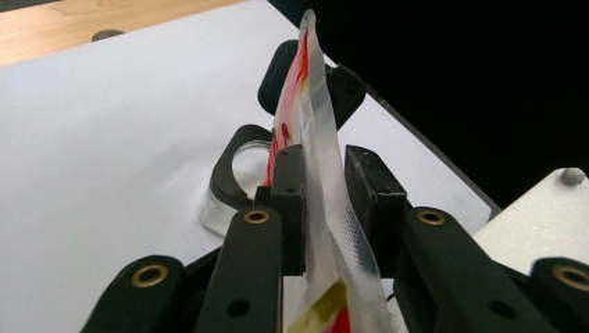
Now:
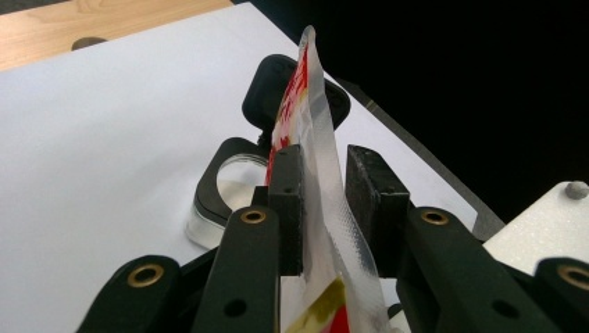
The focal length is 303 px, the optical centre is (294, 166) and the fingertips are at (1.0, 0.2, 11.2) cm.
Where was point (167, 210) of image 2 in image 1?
[181, 196]
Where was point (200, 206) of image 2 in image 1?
[216, 189]
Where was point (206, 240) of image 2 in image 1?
[220, 226]
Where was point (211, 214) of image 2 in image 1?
[227, 197]
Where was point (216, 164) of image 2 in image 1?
[231, 149]
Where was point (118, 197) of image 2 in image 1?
[134, 183]
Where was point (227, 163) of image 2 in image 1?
[242, 149]
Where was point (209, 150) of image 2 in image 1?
[224, 137]
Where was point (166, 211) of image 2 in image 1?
[180, 198]
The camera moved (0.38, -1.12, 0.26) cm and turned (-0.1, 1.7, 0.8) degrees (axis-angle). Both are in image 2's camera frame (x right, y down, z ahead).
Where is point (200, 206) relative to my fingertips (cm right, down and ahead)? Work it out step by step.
Same point in image 1: (216, 189)
Lens distortion: small
Corrected for the turn = (216, 189) rotated by (0.1, -1.7, -0.8) degrees = (207, 190)
Shift in y = 190 - 206 = -16 px
Pixels from centre = 190 - 166 = 24 px
Depth = (focal length * move down - pixels from centre * move ahead) / shift = (303 * (-1.12) - 24 * 0.26) / (-16) = (-339.36 - 6.24) / (-16) = -345.6 / (-16) = 21.6 cm
Right of the camera = (x - centre x) * depth / focal length = (200 - 294) * 21.6 / 303 = -6.7 cm
Down from the camera = (y - centre y) * depth / focal length = (206 - 166) * 21.6 / 303 = 2.9 cm
Offset = (right, down, depth) - fingertips = (-6.7, 2.9, 21.6) - (1.0, 0.2, 11.2) = (-7.7, 2.7, 10.4) cm
Between the fingers? no
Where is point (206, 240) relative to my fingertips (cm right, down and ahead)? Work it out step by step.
Same point in image 1: (220, 226)
Lens distortion: small
Corrected for the turn = (220, 226) rotated by (0.1, -1.7, -0.8) degrees = (211, 227)
Shift in y = 227 - 240 = -13 px
Pixels from centre = 227 - 166 = 61 px
Depth = (focal length * move down - pixels from centre * move ahead) / shift = (303 * (-1.12) - 61 * 0.26) / (-13) = (-339.36 - 15.86) / (-13) = -355.22 / (-13) = 27.3 cm
Right of the camera = (x - centre x) * depth / focal length = (206 - 294) * 27.3 / 303 = -7.9 cm
Down from the camera = (y - centre y) * depth / focal length = (240 - 166) * 27.3 / 303 = 6.7 cm
Offset = (right, down, depth) - fingertips = (-7.9, 6.7, 27.3) - (1.0, 0.2, 11.2) = (-8.9, 6.5, 16.1) cm
Between the fingers? no
